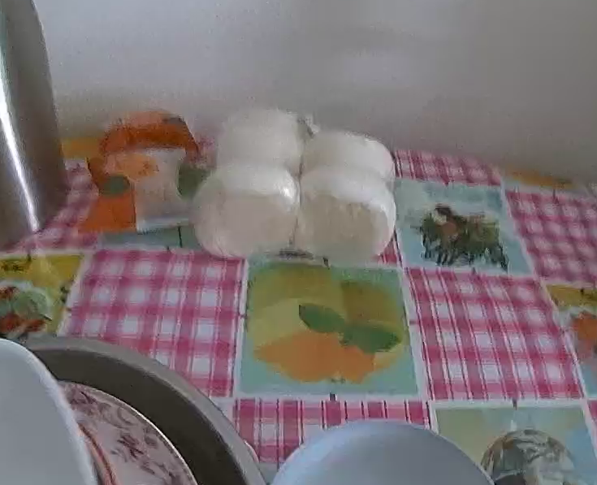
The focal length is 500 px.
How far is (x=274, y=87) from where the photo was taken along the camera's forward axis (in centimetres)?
51.8

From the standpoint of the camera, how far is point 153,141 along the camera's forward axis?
437 mm

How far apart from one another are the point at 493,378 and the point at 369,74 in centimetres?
34.1

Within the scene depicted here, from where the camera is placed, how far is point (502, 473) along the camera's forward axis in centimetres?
26.2

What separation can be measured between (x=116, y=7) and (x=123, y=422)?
16.30 inches

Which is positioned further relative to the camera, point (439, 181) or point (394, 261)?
point (439, 181)

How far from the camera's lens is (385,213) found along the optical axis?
351 mm

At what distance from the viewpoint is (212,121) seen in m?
0.539

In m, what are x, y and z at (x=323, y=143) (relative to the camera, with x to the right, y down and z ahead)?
(0.018, -0.078, 0.388)

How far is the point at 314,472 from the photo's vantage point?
21.9cm

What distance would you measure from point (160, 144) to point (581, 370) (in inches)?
15.81

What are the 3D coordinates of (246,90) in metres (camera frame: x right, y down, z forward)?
(-0.059, -0.164, 0.519)

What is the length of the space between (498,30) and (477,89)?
2.93 inches

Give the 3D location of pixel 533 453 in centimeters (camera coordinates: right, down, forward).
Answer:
(14.9, 13.2, 27.2)

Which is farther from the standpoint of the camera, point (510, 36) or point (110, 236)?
point (510, 36)

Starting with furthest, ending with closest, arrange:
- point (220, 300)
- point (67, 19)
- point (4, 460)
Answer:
point (67, 19) → point (220, 300) → point (4, 460)

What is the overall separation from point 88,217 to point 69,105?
0.225 m

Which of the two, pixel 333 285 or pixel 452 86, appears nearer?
pixel 333 285

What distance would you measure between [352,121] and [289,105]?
0.236 feet

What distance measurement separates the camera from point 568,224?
1.514ft

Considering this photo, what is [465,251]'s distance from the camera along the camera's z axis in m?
0.415

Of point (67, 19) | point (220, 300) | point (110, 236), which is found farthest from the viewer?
point (67, 19)

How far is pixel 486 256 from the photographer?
414mm
